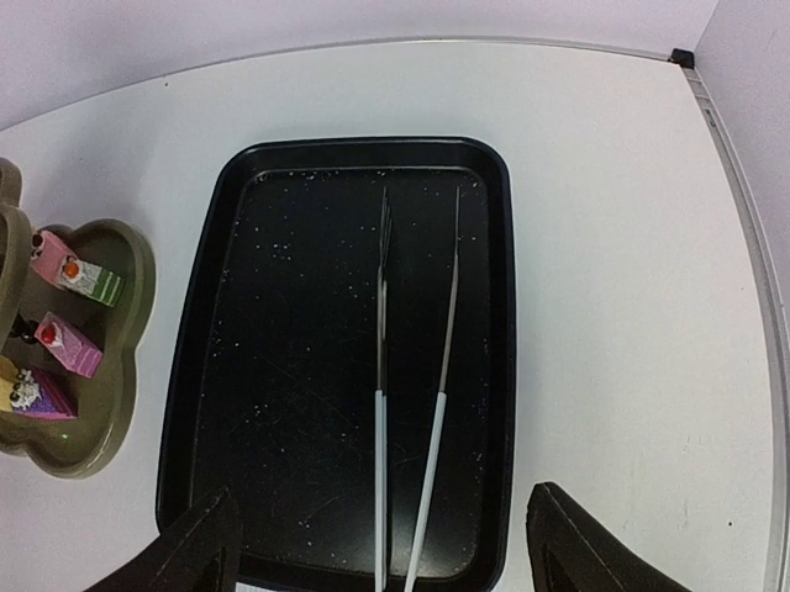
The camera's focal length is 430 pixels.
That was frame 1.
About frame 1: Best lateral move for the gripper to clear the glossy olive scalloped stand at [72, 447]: right.
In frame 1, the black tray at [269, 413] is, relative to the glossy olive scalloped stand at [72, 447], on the right.
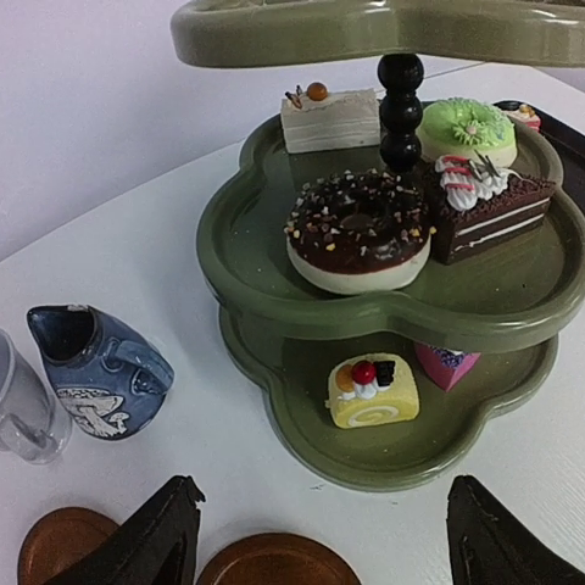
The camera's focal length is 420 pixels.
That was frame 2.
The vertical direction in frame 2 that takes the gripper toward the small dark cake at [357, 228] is up.
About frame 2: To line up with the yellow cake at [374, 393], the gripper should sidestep right.
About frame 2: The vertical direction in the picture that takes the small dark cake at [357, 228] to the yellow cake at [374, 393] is down.
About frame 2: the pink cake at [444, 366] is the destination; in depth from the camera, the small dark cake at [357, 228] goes farther
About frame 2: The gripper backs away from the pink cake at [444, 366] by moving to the left.
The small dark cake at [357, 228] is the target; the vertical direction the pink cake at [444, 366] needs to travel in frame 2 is up.
